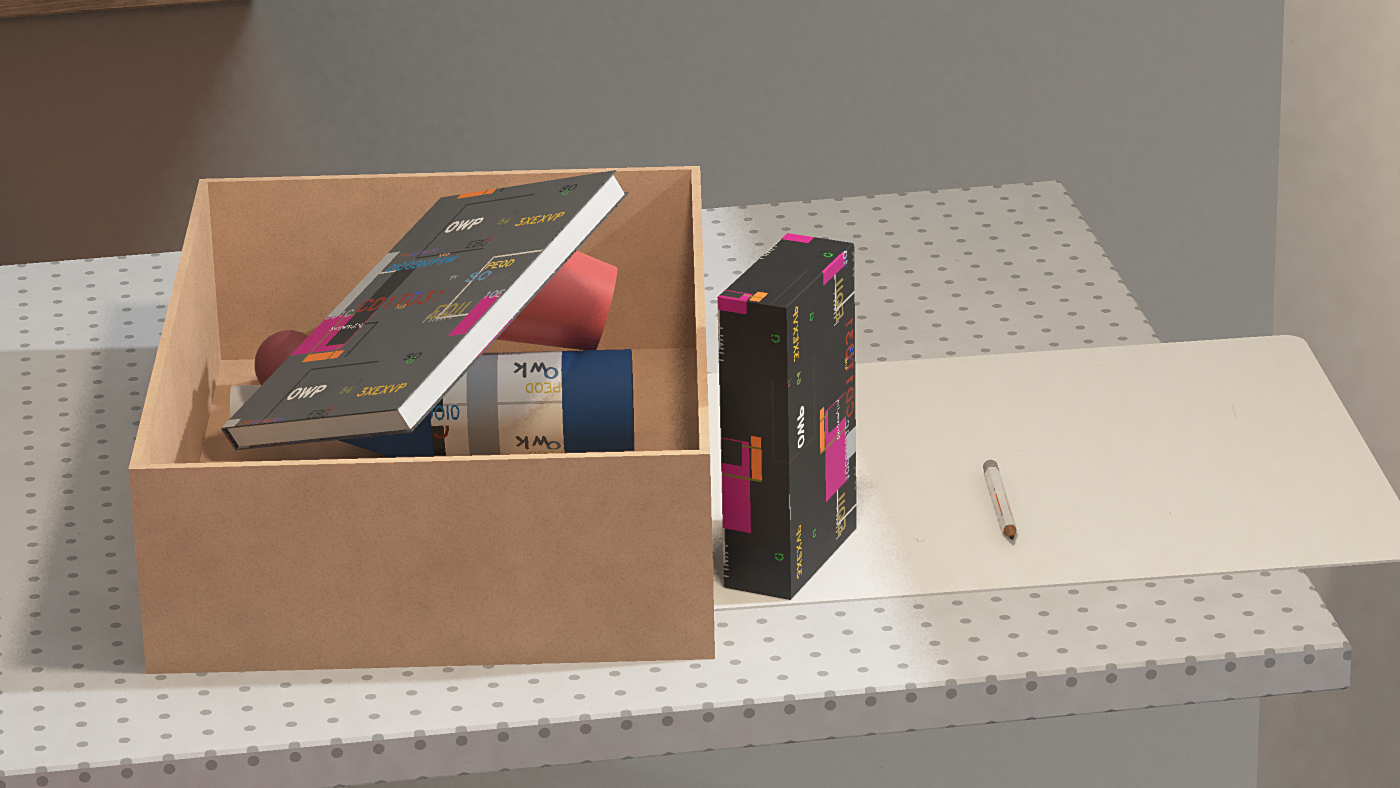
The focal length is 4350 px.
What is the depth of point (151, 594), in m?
2.272
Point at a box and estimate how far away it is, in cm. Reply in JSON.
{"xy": [787, 414], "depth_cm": 230.0}
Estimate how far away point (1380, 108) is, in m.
2.680
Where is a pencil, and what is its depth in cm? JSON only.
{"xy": [1000, 498], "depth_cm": 243.6}
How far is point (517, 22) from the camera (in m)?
4.950
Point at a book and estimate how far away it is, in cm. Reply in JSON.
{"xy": [425, 313], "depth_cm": 237.7}
